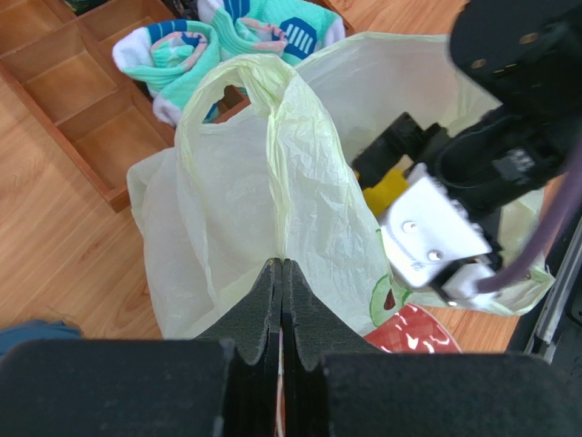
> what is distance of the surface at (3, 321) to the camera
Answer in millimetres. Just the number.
350
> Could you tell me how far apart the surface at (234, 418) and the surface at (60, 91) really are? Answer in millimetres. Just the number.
468
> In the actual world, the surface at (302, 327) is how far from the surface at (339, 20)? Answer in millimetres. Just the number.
423
